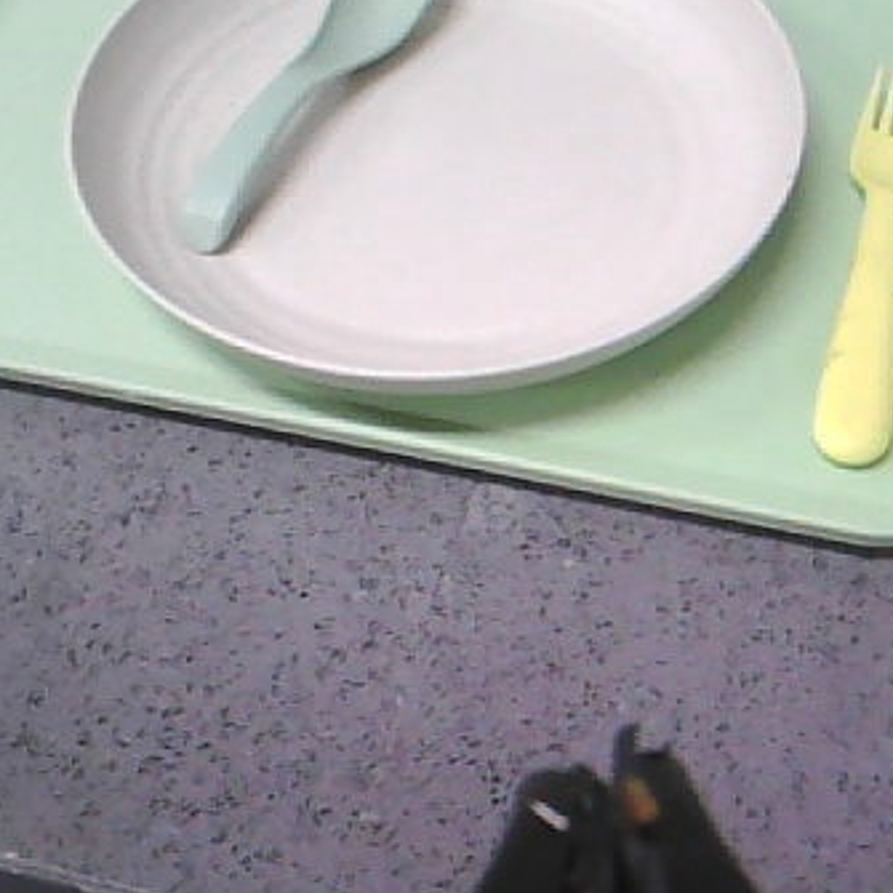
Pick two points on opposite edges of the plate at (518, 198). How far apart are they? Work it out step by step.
True span ≈ 21.7 cm
Edges: (70, 145), (801, 145)
Span in the image = 801 − 70 = 731 px
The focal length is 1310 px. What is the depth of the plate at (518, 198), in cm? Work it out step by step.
Depth = focal length × true span / span in the image = 1310 × 21.7 / 731 = 38.9 cm
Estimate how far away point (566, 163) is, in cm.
42.2
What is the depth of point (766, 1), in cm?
47.1
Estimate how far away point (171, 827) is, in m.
0.31
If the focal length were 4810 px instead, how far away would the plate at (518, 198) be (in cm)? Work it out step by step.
Depth = focal length × true span / span in the image = 4810 × 21.7 / 731 = 142.8 cm
